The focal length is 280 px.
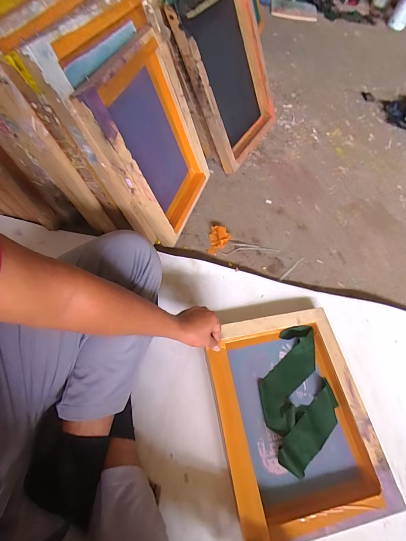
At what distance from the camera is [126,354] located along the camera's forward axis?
0.53 meters

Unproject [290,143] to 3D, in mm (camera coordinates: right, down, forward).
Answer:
(327, -472, 1037)

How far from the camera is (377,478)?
545 mm

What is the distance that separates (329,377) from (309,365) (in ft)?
0.16

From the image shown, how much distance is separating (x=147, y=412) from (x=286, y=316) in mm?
393

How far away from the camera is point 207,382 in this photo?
0.63 meters

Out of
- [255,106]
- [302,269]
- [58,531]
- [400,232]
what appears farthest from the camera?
[255,106]

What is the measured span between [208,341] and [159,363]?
0.13 metres

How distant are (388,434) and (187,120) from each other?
92.0 cm

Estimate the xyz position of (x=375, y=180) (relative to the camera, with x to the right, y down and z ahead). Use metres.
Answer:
(0.615, -0.321, 0.995)

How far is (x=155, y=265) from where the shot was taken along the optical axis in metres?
0.58

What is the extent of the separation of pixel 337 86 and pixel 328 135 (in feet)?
1.07

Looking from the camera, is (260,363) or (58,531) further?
(260,363)

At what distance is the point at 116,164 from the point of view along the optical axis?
1.921 ft

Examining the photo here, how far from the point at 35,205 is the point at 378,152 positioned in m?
1.19

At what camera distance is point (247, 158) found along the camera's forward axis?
3.205 ft

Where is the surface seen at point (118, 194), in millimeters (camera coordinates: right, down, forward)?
(-197, -177, 653)

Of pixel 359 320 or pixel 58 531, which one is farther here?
pixel 359 320

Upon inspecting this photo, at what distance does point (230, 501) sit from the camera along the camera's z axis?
1.763ft

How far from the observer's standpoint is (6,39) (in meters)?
0.44

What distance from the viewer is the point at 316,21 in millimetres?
1417

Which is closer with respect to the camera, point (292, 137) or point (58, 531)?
point (58, 531)

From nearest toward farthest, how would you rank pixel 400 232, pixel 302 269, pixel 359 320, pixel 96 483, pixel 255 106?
pixel 96 483 → pixel 359 320 → pixel 302 269 → pixel 400 232 → pixel 255 106
